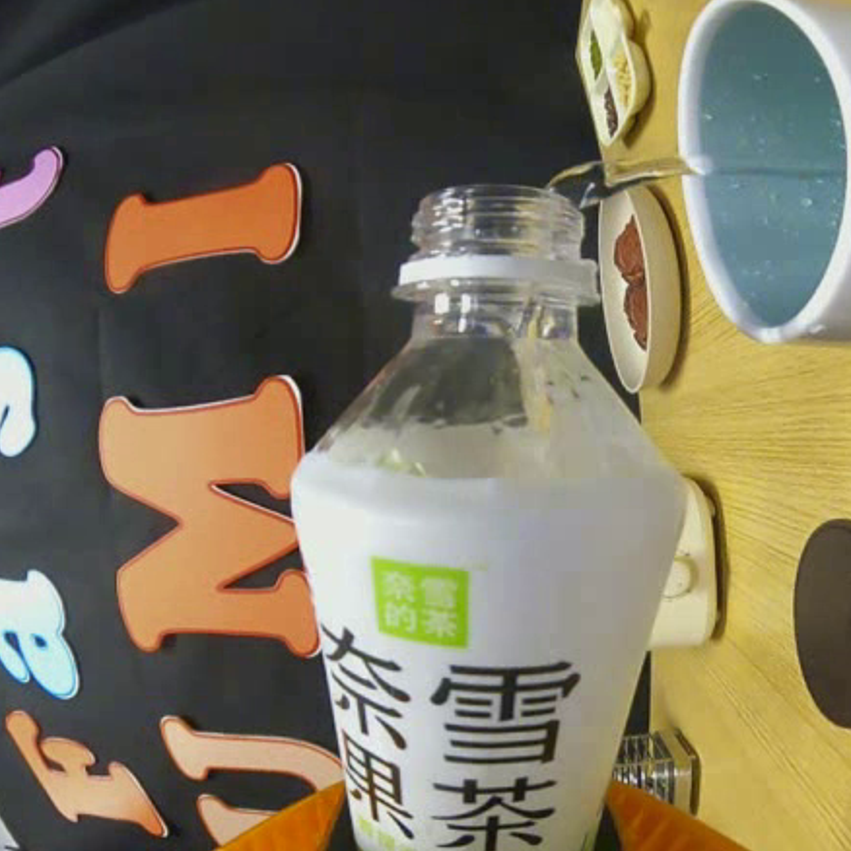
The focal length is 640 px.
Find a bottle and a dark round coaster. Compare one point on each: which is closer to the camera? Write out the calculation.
Bottle: at (486, 611), depth ≈ 7.8 cm
Dark round coaster: at (848, 624), depth ≈ 23.7 cm
Depths: 7.8 < 23.7
Closer to the camera: bottle
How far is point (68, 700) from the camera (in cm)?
83.6
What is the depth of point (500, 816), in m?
0.092
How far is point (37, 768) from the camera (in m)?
0.901
